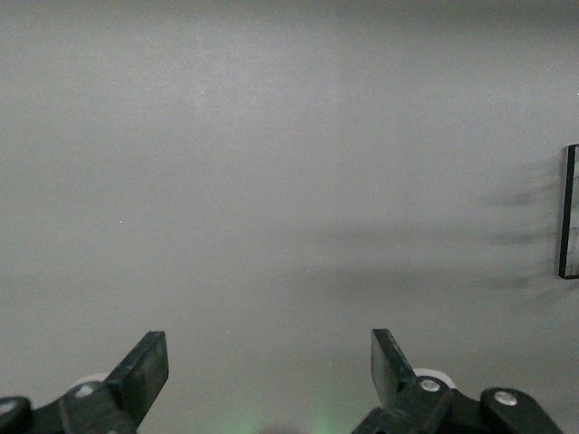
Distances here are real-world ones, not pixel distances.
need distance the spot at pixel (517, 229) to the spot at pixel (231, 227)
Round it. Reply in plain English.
The spot at pixel (517, 229) and the spot at pixel (231, 227) are 48 cm apart.
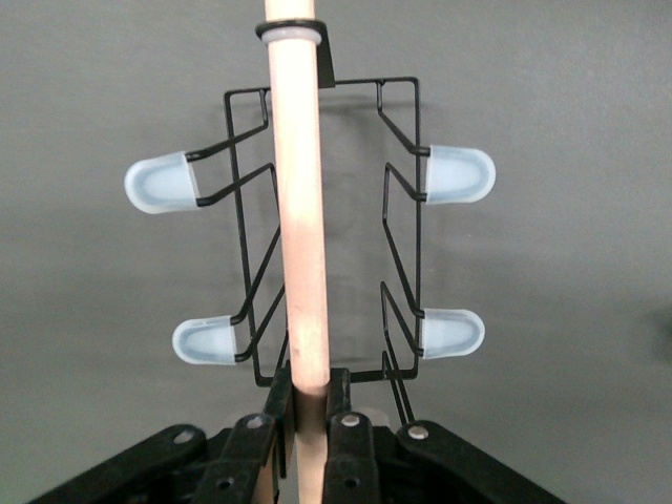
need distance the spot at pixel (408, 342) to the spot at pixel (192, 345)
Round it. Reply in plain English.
The spot at pixel (408, 342) and the spot at pixel (192, 345) are 23 cm apart.
